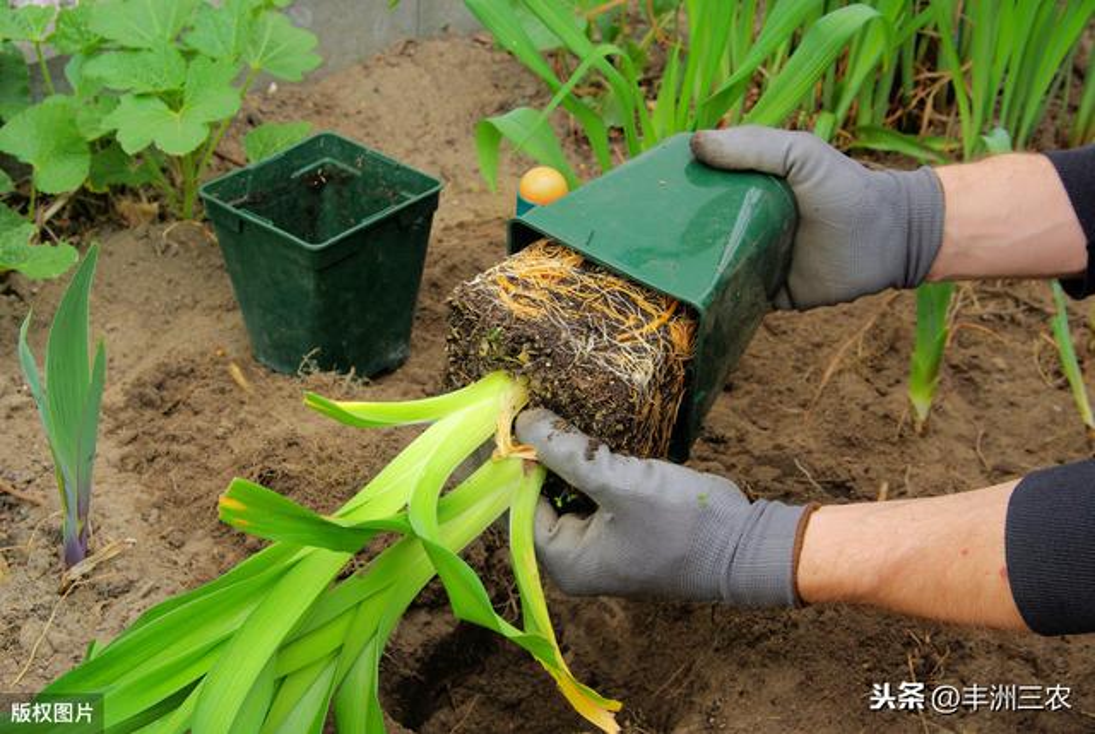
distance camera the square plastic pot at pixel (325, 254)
The square plastic pot at pixel (325, 254) sits about 1221 mm away.
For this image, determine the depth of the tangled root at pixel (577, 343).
Close to 1002 mm.
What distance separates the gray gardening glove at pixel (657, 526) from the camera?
Roughly 997 mm.
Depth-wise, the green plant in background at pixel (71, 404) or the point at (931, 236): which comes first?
the green plant in background at pixel (71, 404)
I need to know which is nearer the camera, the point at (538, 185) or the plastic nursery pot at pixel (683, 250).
Should be the plastic nursery pot at pixel (683, 250).
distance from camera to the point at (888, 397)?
It's roughly 1354 mm from the lens.
